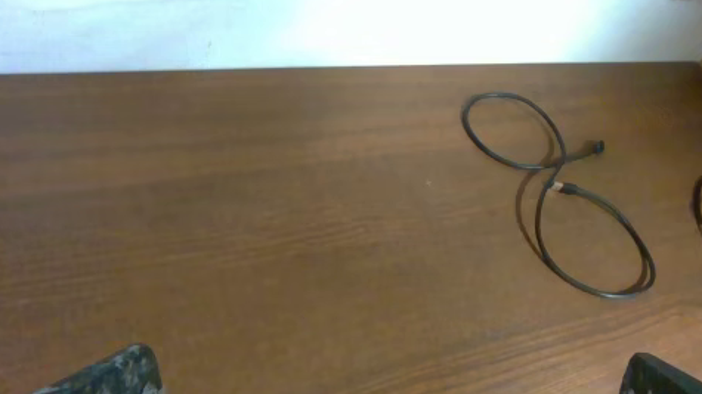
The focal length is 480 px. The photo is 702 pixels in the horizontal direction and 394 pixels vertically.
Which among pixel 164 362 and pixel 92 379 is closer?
pixel 92 379

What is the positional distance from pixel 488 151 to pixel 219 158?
0.318 m

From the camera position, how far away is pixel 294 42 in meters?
0.575

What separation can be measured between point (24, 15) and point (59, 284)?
25.2 cm

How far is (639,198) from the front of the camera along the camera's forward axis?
609 mm

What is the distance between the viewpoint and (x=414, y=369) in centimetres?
41.3

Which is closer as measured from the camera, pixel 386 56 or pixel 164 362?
pixel 164 362

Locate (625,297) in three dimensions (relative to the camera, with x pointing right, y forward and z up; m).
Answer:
(0.308, 0.505, -0.113)

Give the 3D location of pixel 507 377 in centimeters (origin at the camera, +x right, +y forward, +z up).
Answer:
(14.4, 42.5, -16.6)

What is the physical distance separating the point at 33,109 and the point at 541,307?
0.536 m

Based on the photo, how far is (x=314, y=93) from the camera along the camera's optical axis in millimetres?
586

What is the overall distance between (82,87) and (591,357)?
58.4cm

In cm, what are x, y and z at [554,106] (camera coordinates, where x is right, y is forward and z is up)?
(30.1, 68.3, 13.3)

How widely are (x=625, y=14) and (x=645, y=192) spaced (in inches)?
11.51

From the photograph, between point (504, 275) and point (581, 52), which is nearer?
point (504, 275)

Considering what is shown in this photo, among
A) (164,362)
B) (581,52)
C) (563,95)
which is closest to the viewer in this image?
(164,362)

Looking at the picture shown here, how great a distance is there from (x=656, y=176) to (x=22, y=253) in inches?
29.22

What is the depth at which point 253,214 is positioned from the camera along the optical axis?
471 mm

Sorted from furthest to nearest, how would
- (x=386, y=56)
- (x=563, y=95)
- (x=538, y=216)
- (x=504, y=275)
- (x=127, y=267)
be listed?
(x=563, y=95) > (x=386, y=56) > (x=538, y=216) > (x=504, y=275) > (x=127, y=267)

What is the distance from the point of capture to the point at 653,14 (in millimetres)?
724

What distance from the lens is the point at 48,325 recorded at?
0.379 metres

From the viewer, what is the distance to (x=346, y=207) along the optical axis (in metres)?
0.499

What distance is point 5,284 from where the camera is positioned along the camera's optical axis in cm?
39.0
